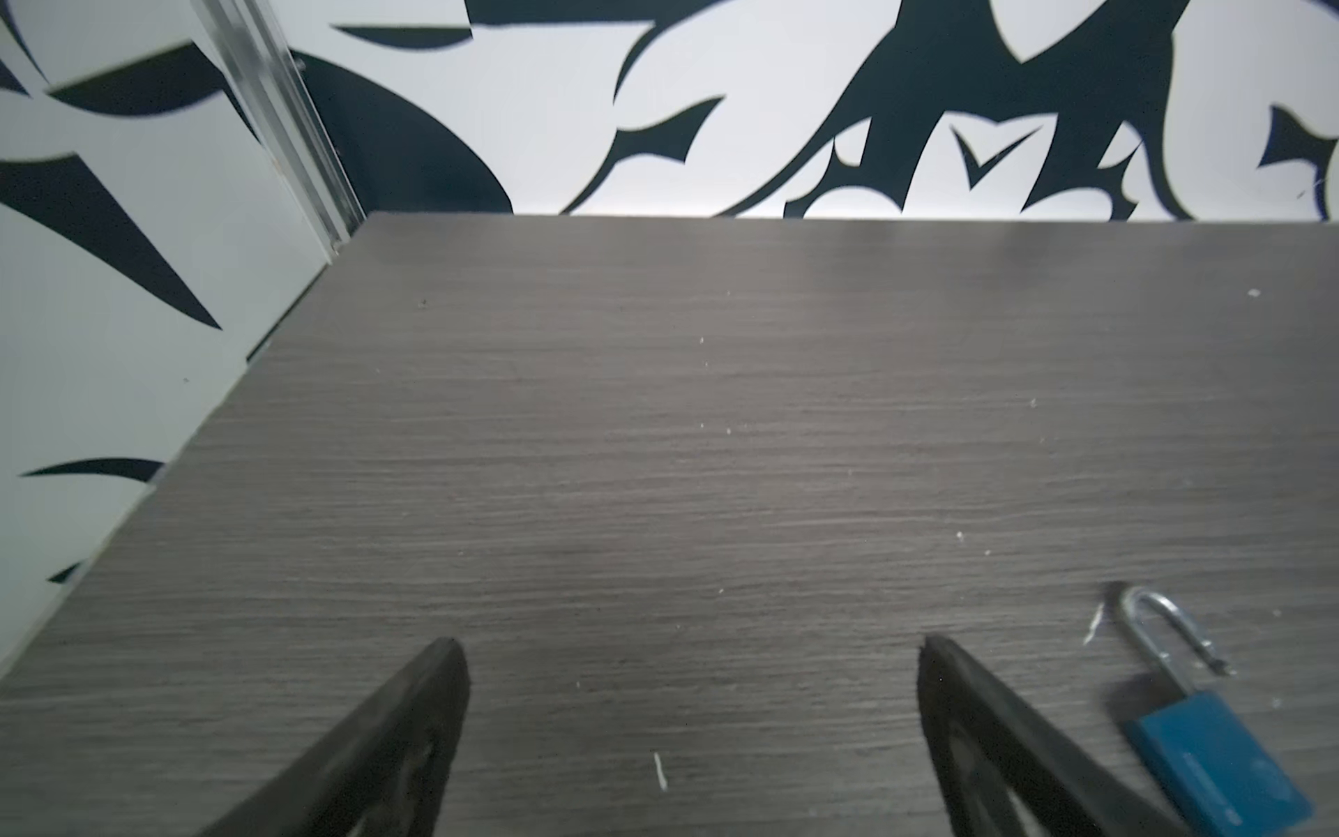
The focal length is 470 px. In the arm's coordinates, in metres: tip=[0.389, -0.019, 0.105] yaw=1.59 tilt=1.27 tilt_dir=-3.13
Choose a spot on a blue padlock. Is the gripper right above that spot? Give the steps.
Blue padlock: pixel (1206, 759)
Where the gripper would land: (676, 773)
Offset right in the picture ≈ 0.178 m
Offset up in the picture ≈ 0.000 m
Picture right, in the arm's axes = (cos(yaw), sin(yaw)) = (cos(1.59), sin(1.59)) = (-0.019, 1.000)
Picture up, in the arm's axes = (-sin(yaw), cos(yaw)) = (-1.000, -0.019)
Move = offset right × picture right + offset up × picture up = 0.178 × (-0.019, 1.000) + 0.000 × (-1.000, -0.019) = (-0.003, 0.178) m
Target = tip + move = (0.389, -0.019) + (-0.003, 0.178) = (0.386, 0.159) m
Length of the move = √((-0.003)² + 0.178²) = 0.178 m
Lined up (within 0.02 m)? 0.178 ≥ 0.02, so no
